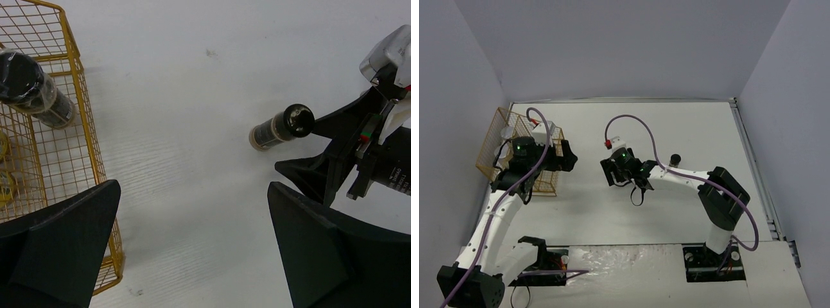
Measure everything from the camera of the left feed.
**Question:** What is the remaining forward travel for the fingers to reach the black-lidded jar @ (282, 126) in millimetres? Number only.
**Answer:** 131

**Question:** How far must you still advance to be level with the racked jar @ (33, 87) in millimetres? Number only.
**Answer:** 83

**Question:** Check whether the racked jar @ (33, 87) lies right of the TCP.
**Answer:** No.

**Question:** What's the sideways correction so the jaws line up with the black-lidded jar @ (282, 126) in millimetres?
**Answer:** 97 to the right

